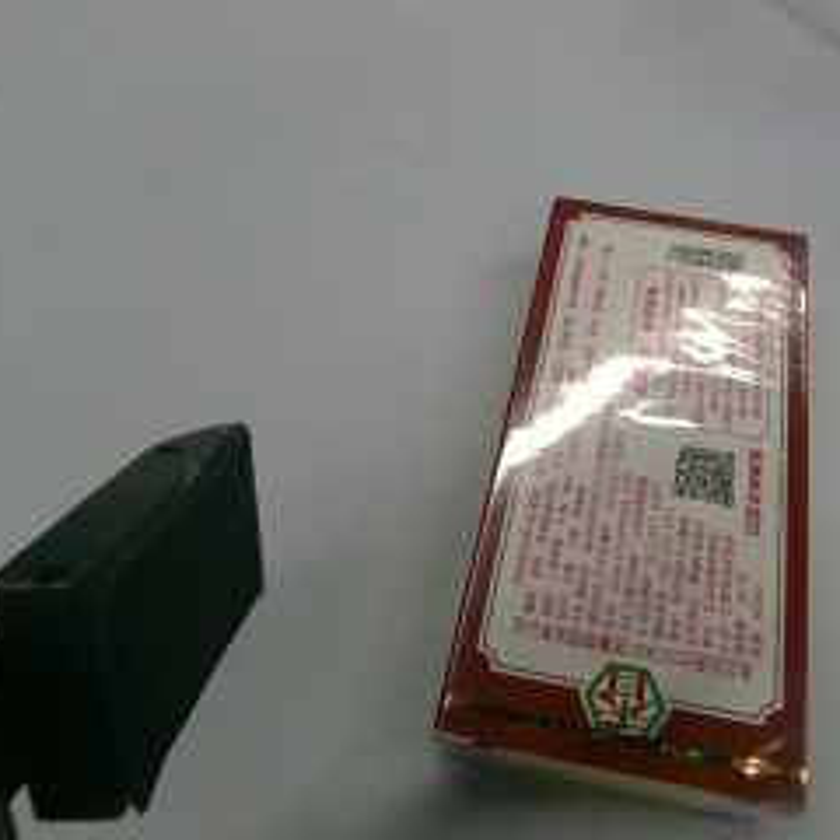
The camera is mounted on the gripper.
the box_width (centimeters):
5.7
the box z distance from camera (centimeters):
13.6
